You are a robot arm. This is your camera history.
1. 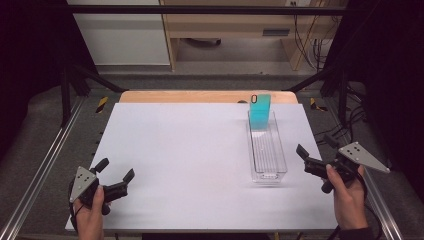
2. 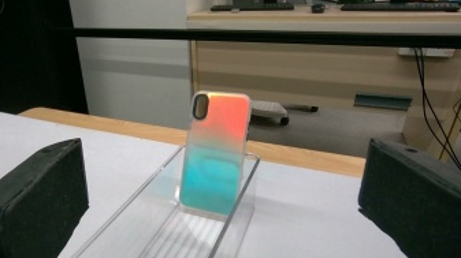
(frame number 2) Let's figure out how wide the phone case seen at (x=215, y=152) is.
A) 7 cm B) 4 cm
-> A) 7 cm
